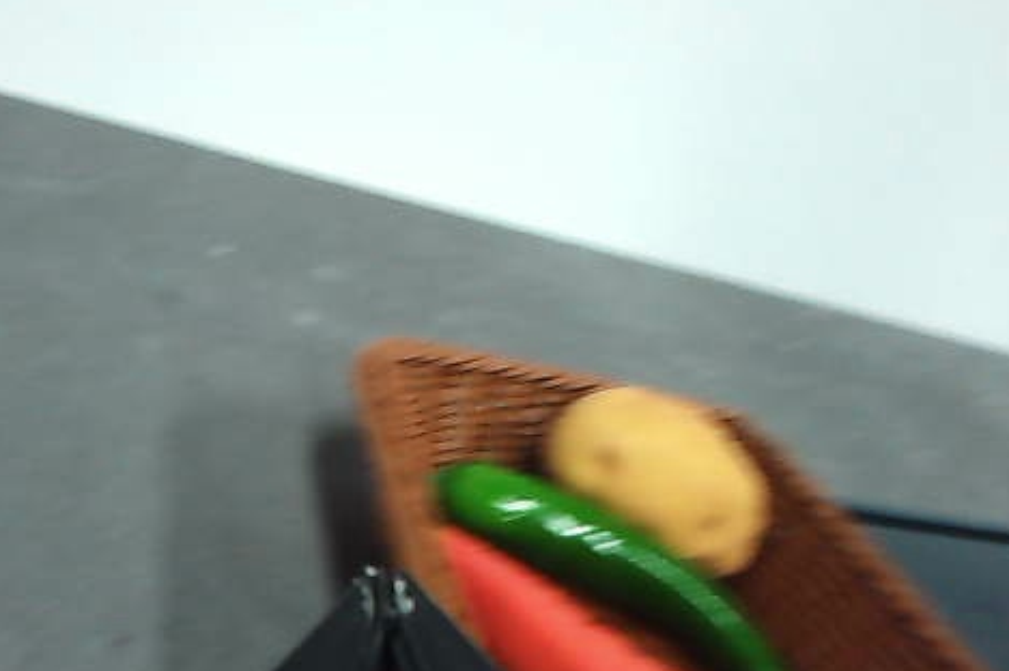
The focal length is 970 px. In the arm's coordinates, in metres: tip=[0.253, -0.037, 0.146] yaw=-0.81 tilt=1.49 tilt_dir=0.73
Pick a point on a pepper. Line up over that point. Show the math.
Pepper: pixel (629, 579)
Spot straight below the gripper: below the picture
Error right in the picture ~ 0.123 m
Error up in the picture ~ 0.186 m
Picture right, in the arm's axes = (cos(yaw), sin(yaw)) = (cos(-0.81), sin(-0.81)) = (0.689, -0.724)
Picture up, in the arm's axes = (-sin(yaw), cos(yaw)) = (0.724, 0.689)
Move = error right * picture right + error up * picture up = 0.123 * (0.689, -0.724) + 0.186 * (0.724, 0.689) = (0.219, 0.039) m
Goal = tip + move = (0.253, -0.037) + (0.219, 0.039) = (0.472, 0.002) m
Distance to move = sqrt(0.219**2 + 0.039**2) = 0.222 m
Already lined up (within 0.02 m)? 0.222 >= 0.02, so no
